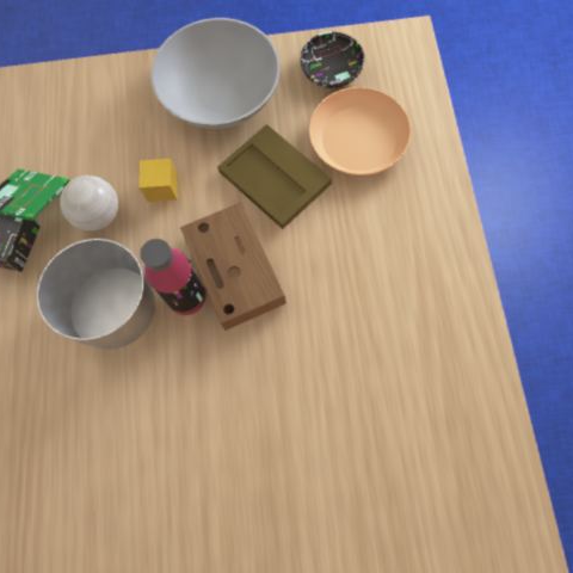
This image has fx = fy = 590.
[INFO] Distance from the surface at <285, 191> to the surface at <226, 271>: 14 centimetres
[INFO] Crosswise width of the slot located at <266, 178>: 4 centimetres
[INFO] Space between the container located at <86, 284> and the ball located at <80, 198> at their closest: 4 centimetres
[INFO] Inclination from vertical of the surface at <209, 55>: 54 degrees
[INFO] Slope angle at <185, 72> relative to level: 35 degrees
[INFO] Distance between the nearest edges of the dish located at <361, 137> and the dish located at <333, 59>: 1 centimetre
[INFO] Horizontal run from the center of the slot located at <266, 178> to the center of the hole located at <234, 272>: 14 centimetres
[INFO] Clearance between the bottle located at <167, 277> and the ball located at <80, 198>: 11 centimetres
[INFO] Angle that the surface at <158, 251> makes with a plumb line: 90 degrees
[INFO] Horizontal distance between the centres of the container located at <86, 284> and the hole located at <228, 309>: 15 centimetres
